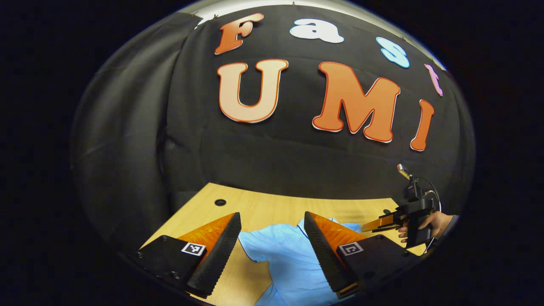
Find the distance between pixel 347,203 and the camera. Answer in a sentence.
The depth is 59.0 cm.
Depth check: is pixel 360,103 in front of pixel 269,160 from the camera's point of view? Reply YES or NO.
YES
Depth of pixel 270,159 from the viewer? Tell me briefly.
Approximately 58.1 cm.
Is pixel 223,155 nearer the camera than pixel 293,145, or is it the reverse? Answer in a sentence.
It looks like pixel 293,145 is nearer.
Could you estimate how far pixel 228,146 is from the camera? Answer in a sentence.
That's 59.5 cm.
